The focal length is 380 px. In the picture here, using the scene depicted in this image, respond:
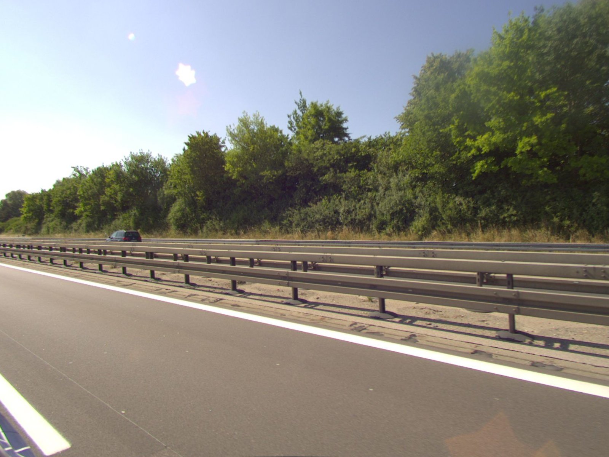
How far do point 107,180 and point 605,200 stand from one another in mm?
59886

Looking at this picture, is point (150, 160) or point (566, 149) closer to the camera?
point (566, 149)

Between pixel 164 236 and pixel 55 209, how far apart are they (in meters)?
43.8

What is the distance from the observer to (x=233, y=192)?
37743mm

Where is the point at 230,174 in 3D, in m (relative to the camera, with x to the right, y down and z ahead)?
(-7.29, -5.09, 36.93)

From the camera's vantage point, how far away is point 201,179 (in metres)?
40.4

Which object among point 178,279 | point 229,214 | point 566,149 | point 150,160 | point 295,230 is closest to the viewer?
point 178,279

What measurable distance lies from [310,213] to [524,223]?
49.1 feet

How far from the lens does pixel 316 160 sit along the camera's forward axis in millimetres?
34928

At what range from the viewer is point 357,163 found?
32628mm

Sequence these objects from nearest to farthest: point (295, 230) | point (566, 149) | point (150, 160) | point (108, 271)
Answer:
point (108, 271) < point (566, 149) < point (295, 230) < point (150, 160)

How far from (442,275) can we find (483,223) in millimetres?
16776

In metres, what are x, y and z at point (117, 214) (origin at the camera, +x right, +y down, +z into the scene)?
(-29.05, -2.04, 58.00)

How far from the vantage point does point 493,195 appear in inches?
894

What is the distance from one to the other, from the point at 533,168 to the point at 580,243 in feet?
18.2

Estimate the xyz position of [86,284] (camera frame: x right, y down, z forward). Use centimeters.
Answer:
(-656, 163, 1125)

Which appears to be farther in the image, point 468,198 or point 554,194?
point 468,198

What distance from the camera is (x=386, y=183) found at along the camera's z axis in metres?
28.6

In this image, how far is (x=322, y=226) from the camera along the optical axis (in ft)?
97.4

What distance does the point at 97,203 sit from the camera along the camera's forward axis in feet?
197

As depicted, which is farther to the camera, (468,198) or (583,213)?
(468,198)

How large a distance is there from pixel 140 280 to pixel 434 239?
17271 mm

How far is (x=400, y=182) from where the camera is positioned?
27.0m
